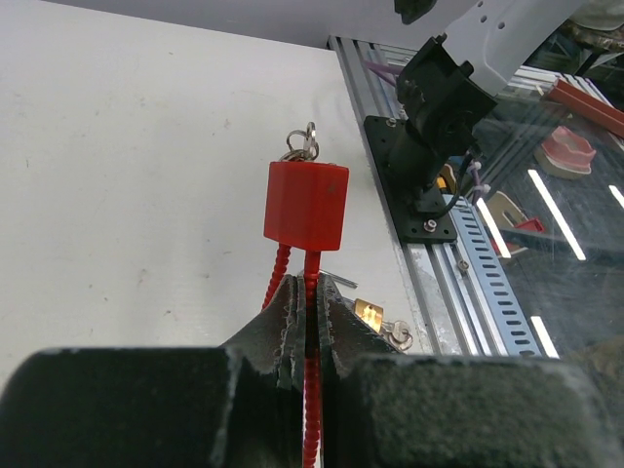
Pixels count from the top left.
Question: how far the point at (212, 315) from the red lock at pixel (306, 205)
A) 367 mm
B) 204 mm
C) 113 mm
Answer: B

Question: how far the point at (41, 105) from the point at (191, 255)
A) 234 mm
B) 155 mm
Answer: A

Question: how far the point at (265, 141) from the point at (281, 163)
A) 311 mm
B) 591 mm
C) 1123 mm
Answer: A

Question: how far the point at (225, 327) from the point at (604, 67)
A) 249 mm
B) 1077 mm
C) 518 mm
D) 2240 mm
Answer: D

Question: depth of the red lock at pixel (306, 205)
A) 65 mm
B) 268 mm
C) 132 mm
D) 32 mm
Answer: C

Question: I need to know: is the point at (265, 141) over 700 mm from the camera?
A) Yes
B) No
Answer: B

Question: What's the camera's distance to the point at (212, 315)?
A) 1126 mm
B) 306 mm
C) 587 mm
Answer: B

Question: Looking at this photo, what's the depth of the point at (191, 255)?
A) 80 mm
B) 40 mm
C) 163 mm
D) 331 mm
Answer: D

